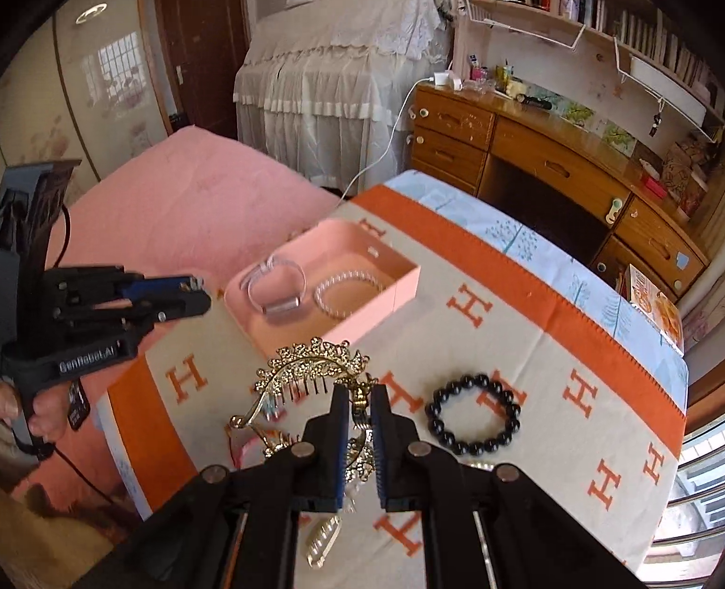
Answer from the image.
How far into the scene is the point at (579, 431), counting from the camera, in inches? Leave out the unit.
8.5
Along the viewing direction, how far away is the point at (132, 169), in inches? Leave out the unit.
42.3
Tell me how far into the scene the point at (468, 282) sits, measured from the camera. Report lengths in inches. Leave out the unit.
13.5
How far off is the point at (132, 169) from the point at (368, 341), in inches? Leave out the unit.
64.8
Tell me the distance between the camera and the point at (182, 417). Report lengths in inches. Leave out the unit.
9.4
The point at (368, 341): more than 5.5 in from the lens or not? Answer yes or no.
yes
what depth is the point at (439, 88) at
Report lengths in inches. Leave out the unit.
32.9
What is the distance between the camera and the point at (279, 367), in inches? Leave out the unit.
5.6
